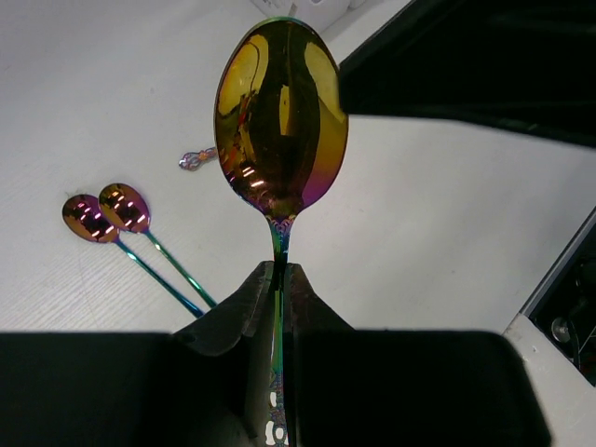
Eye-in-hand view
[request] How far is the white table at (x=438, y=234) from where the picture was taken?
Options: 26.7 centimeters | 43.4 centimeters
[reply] 43.4 centimeters
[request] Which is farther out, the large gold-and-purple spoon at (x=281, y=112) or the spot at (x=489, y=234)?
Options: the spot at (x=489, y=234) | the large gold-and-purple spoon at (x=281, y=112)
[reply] the spot at (x=489, y=234)
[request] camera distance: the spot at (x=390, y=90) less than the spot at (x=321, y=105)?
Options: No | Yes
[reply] Yes
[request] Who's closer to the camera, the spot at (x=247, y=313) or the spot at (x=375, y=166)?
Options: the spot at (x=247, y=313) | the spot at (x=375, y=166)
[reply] the spot at (x=247, y=313)
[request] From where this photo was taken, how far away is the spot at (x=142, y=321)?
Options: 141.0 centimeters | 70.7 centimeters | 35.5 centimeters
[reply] 35.5 centimeters
